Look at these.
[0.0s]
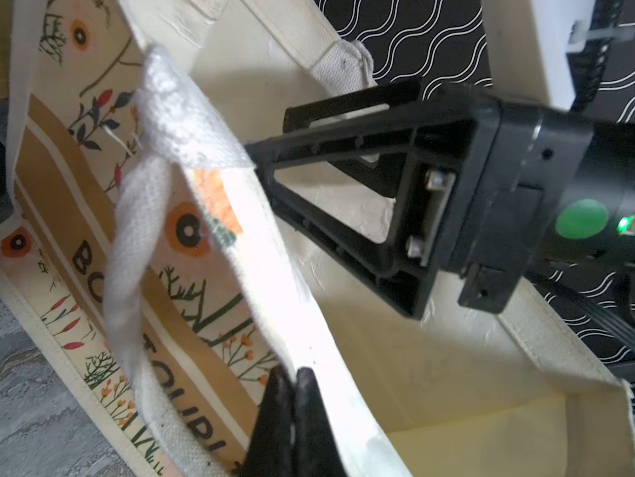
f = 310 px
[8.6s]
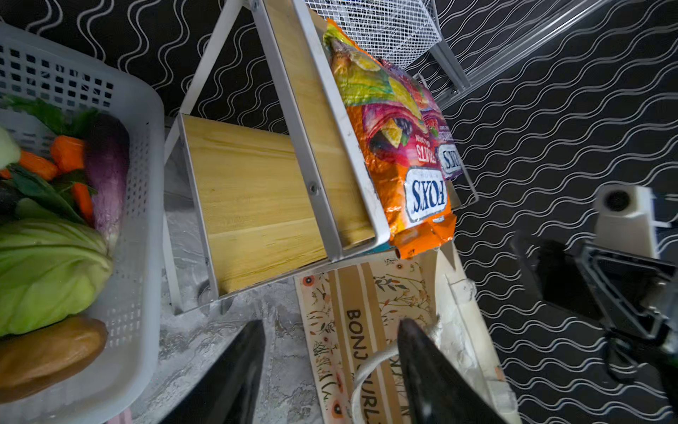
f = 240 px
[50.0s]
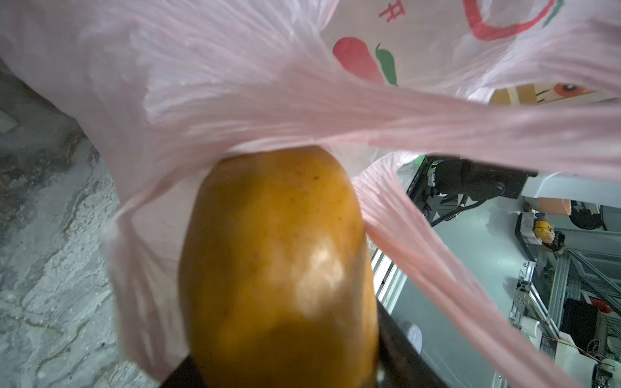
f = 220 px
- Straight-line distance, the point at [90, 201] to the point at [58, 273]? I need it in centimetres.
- 6.1 centimetres
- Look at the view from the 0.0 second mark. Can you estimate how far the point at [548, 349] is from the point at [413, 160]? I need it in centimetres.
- 19.3 centimetres
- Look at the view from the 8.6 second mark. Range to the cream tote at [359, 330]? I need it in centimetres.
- 40.0 centimetres
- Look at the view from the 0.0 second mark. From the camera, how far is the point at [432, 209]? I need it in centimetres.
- 9.6 centimetres
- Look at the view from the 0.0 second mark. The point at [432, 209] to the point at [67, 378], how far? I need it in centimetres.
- 30.5 centimetres
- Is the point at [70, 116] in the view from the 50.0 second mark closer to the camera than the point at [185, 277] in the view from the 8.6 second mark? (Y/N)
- Y
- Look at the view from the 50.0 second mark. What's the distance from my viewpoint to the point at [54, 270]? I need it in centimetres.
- 19.0 centimetres
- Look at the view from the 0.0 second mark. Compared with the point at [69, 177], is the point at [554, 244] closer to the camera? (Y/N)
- Y
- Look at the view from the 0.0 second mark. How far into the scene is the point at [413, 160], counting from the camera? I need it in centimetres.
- 9.2 centimetres
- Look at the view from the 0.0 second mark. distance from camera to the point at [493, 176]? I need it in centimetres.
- 8.7 centimetres
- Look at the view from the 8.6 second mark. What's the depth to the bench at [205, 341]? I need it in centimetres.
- 34.7 centimetres
